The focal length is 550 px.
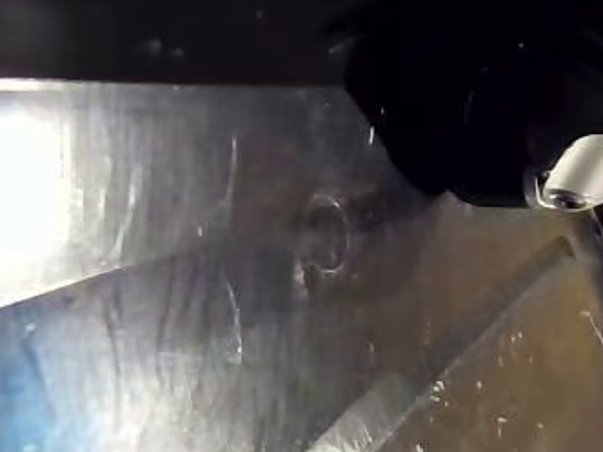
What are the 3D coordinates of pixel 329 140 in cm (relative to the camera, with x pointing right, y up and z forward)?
(0.4, 1.3, 8.2)

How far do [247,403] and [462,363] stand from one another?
46mm

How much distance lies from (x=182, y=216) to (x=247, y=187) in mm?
10

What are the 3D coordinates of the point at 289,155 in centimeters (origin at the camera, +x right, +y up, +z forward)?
(-0.2, 1.0, 7.8)

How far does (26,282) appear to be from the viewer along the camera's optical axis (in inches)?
2.17

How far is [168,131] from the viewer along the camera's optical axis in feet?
0.216

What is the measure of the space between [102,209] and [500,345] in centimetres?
8.1

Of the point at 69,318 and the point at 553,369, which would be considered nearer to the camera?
the point at 69,318

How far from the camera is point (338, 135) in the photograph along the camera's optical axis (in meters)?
0.083

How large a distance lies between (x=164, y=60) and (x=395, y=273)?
0.049m

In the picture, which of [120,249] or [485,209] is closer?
[120,249]

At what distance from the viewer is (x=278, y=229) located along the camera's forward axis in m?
0.076

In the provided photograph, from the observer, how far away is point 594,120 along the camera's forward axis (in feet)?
0.223

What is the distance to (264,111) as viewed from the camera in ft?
0.243

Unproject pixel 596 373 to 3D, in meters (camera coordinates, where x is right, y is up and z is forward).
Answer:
(0.071, -0.035, 0.130)

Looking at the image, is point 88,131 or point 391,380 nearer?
point 88,131

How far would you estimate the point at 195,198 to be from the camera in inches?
2.67

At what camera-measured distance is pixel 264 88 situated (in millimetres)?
74

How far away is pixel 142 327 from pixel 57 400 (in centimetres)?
1.1

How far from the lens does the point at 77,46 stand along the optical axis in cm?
5.8
